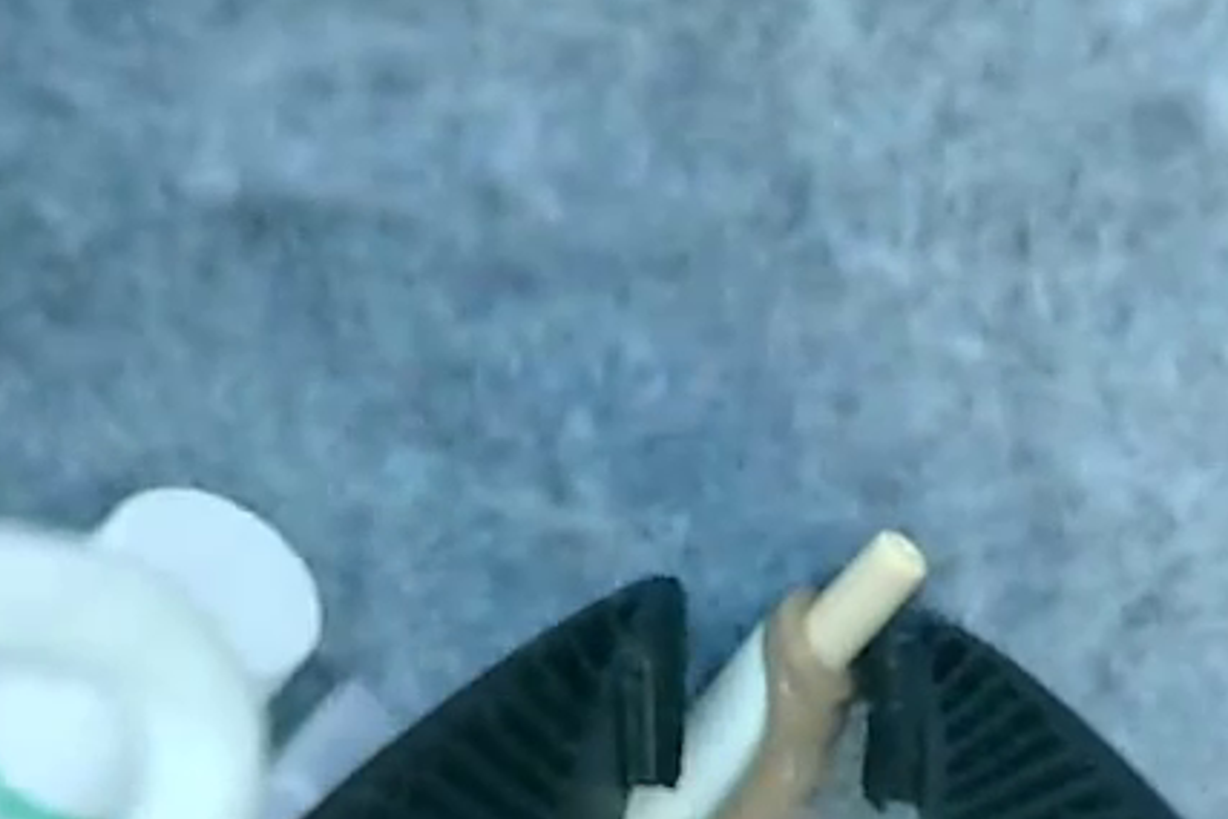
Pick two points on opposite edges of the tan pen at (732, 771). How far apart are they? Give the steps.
True size ≈ 1.1 cm
Edges: (684, 737), (790, 812)
Size in the image = √((790 − 684)² + (812 − 737)²) = 130 px
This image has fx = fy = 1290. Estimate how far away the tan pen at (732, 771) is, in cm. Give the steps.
Distance = focal length × true size / size in the image = 1290 × 1.1 / 130 = 10.9 cm
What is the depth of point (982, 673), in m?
0.11
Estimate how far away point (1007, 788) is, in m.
0.10
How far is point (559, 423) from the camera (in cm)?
11.4
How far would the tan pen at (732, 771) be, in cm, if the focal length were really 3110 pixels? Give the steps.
Distance = focal length × true size / size in the image = 3110 × 1.1 / 130 = 26.3 cm
